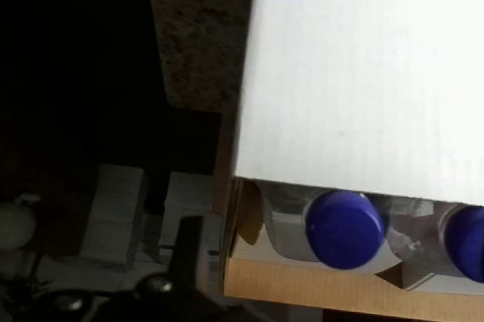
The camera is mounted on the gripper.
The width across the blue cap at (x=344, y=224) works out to 3 cm.
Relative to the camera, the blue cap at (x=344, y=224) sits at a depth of 21 cm.
